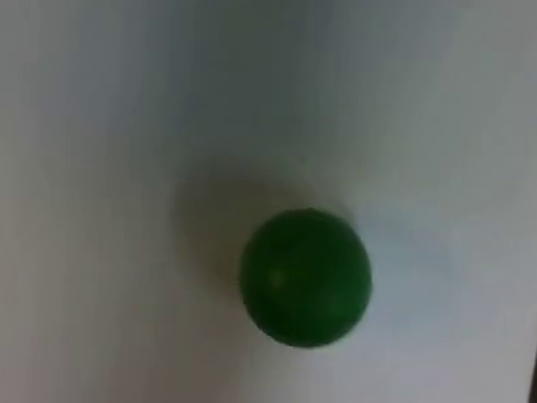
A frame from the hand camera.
(1) What gripper opening do I need for the ball @ (304, 274)?
Solution: 1.7 in
